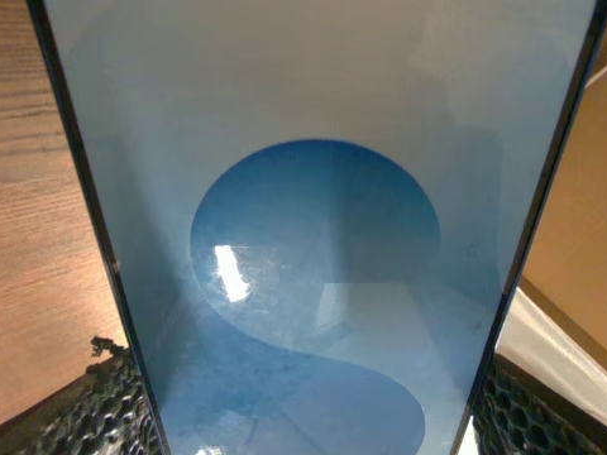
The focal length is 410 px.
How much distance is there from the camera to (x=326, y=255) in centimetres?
7.8

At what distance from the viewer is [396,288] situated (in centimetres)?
8.1

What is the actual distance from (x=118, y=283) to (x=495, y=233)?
0.072m

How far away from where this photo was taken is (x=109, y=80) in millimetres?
66

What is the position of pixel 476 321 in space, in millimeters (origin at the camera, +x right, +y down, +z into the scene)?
(36, 20, 84)

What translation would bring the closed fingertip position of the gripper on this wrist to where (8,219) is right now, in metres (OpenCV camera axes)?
(-0.125, -0.037, 0.078)

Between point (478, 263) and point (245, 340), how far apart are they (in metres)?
0.049

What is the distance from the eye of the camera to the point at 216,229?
76 mm

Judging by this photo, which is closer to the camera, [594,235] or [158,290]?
[158,290]

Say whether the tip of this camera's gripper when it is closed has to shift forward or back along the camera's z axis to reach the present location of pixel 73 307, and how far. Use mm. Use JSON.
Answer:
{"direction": "forward", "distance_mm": 140}

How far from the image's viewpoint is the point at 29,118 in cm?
15.2

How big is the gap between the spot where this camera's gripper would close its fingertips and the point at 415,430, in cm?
2.8

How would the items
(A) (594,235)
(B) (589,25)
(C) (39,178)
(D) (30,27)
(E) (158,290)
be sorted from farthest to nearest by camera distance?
(A) (594,235) → (C) (39,178) → (D) (30,27) → (E) (158,290) → (B) (589,25)

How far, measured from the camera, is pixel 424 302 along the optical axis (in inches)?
3.23

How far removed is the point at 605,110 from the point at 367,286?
0.821m

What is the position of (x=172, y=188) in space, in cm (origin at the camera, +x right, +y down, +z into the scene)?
(-2.3, -0.7, 7.3)

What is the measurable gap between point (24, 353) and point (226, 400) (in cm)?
20.2

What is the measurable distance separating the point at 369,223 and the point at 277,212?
0.017 meters

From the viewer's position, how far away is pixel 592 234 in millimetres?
739

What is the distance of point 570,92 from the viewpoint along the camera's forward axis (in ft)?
0.207

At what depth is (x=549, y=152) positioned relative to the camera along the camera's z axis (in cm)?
6.8

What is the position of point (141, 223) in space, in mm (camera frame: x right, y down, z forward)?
(-29, -1, 76)

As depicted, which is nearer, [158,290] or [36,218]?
[158,290]

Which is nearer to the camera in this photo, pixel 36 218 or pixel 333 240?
pixel 333 240

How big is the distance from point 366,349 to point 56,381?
265 millimetres

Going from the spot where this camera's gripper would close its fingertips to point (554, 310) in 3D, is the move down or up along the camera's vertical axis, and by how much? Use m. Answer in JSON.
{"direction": "down", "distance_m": 0.136}

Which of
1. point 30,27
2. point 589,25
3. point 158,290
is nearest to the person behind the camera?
point 589,25
